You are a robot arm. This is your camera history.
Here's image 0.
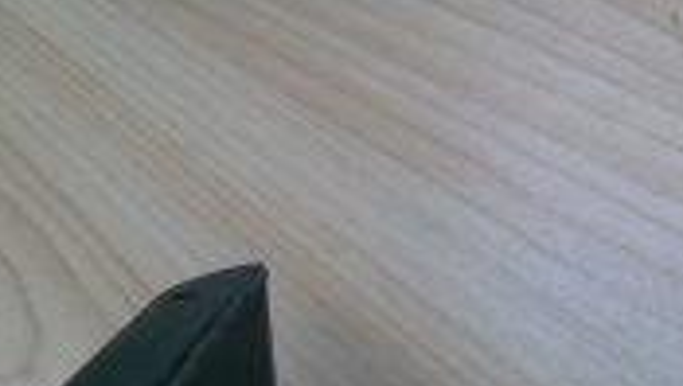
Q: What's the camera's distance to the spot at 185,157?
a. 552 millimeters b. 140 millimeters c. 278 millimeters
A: b
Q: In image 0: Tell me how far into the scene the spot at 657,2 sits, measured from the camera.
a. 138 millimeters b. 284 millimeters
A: a
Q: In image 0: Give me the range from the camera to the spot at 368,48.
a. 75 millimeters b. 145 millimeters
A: b
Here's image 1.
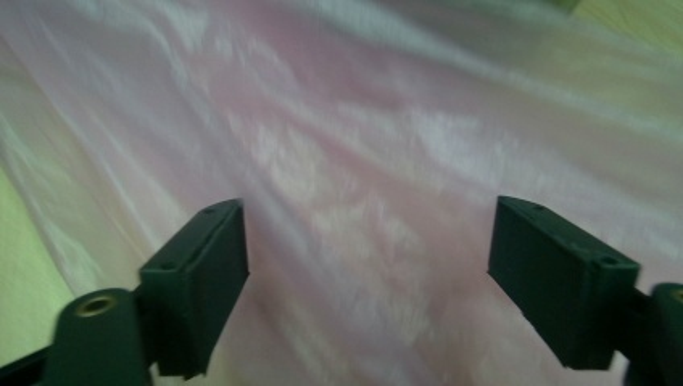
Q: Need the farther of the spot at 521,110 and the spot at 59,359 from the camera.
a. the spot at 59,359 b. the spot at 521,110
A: b
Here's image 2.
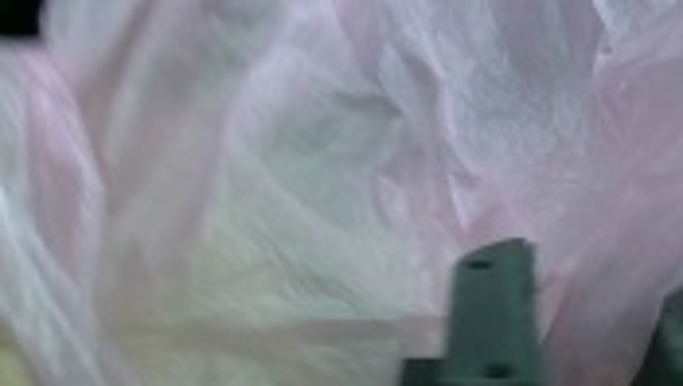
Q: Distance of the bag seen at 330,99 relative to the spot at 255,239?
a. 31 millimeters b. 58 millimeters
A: a
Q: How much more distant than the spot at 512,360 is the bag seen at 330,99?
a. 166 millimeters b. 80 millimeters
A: b
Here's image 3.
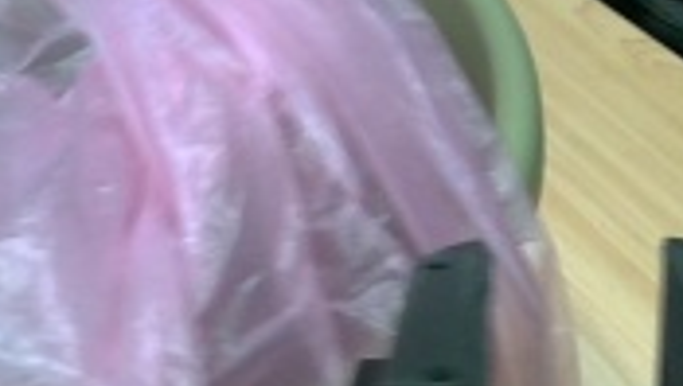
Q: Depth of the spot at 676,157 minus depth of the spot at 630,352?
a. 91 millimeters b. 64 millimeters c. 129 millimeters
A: a
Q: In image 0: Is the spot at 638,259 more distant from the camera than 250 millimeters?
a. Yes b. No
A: b
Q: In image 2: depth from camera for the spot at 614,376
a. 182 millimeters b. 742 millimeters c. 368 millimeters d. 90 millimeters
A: d
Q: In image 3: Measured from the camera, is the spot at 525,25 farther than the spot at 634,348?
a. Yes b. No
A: a
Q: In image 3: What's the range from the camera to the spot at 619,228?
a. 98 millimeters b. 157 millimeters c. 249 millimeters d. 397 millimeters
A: d
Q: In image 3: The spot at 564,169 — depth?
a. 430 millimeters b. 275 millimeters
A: a
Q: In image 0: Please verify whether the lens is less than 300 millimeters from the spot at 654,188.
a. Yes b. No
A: a
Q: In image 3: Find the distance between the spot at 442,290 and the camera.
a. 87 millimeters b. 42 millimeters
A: a
